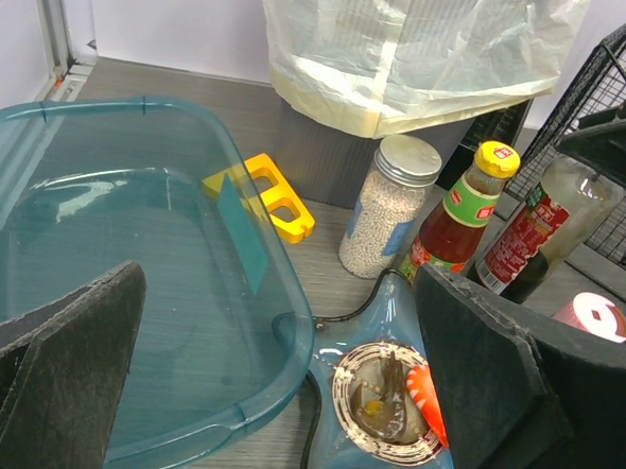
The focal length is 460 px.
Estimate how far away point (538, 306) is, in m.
0.51
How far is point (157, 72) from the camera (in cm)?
68.5
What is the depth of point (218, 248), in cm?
47.6
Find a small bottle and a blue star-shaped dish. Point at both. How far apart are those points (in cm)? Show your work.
Small bottle: at (446, 241), depth ≈ 40.4 cm
Blue star-shaped dish: at (371, 333), depth ≈ 42.3 cm
Difference across the image ≈ 10.6 cm
Depth difference = 42.3 - 40.4 = 1.9 cm
Straight-line distance = √(difference across the image² + depth difference²) = √(10.6² + 1.9²) = 10.8 cm
